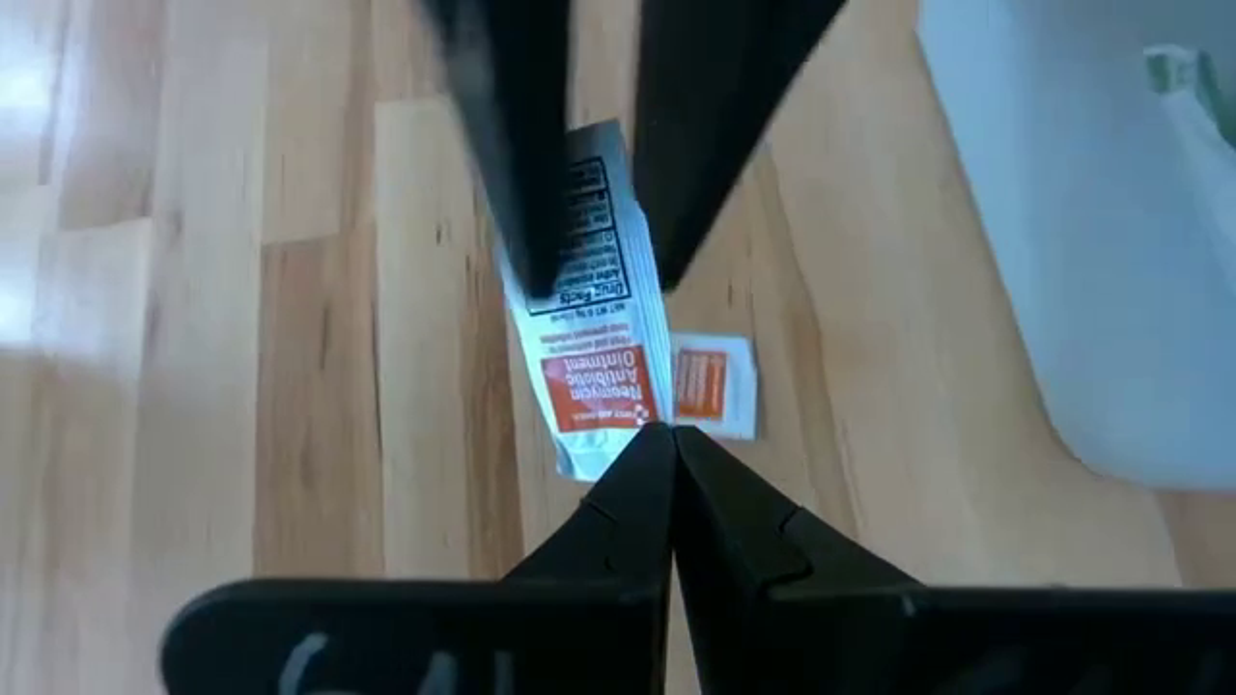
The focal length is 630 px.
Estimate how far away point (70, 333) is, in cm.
22.4
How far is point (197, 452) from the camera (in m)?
0.208
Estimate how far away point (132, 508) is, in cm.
20.5
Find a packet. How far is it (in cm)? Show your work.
Location: (609, 429)
Edge pixels: (513, 320), (658, 288)
Span in pixels = √((658 - 513)² + (320 - 288)²) = 148 px
Physical span ≈ 2.7 cm
Depth = focal length × physical span / span in pixels = 630 × 2.7 / 148 = 11.5 cm
